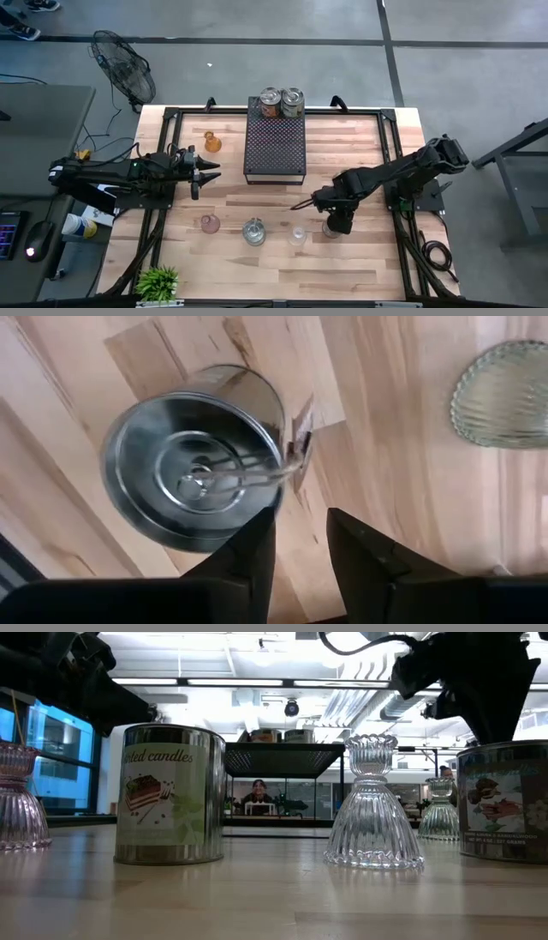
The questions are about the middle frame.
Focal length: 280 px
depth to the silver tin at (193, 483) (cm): 12.1
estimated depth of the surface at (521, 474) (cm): 20.7
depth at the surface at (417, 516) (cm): 22.3
